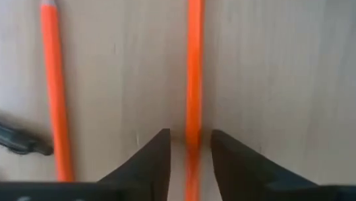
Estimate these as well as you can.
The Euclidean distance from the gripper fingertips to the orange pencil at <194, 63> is 0.041 m.
